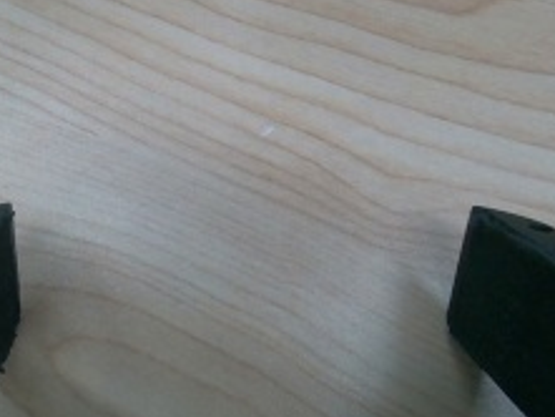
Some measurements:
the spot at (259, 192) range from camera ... 11.7cm
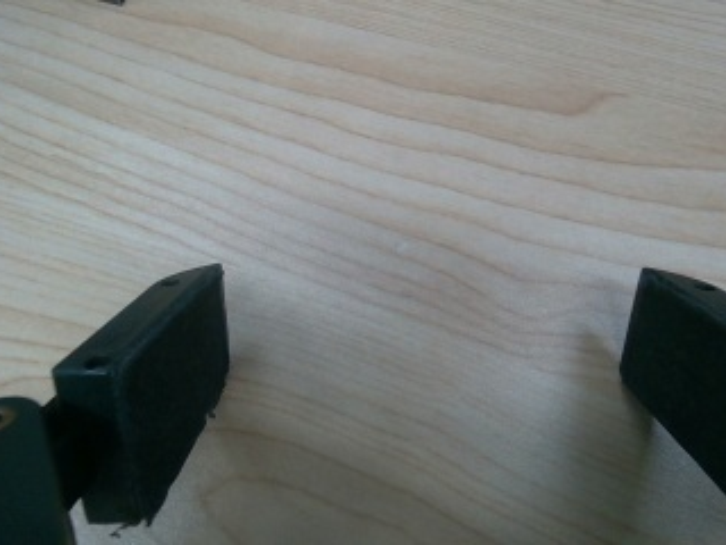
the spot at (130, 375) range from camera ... 6.3cm
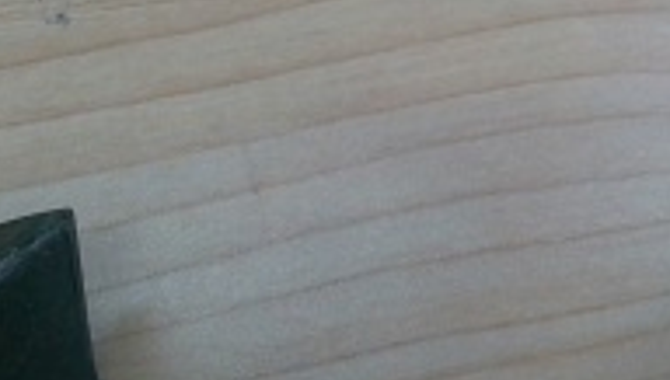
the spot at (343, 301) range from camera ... 10.2cm
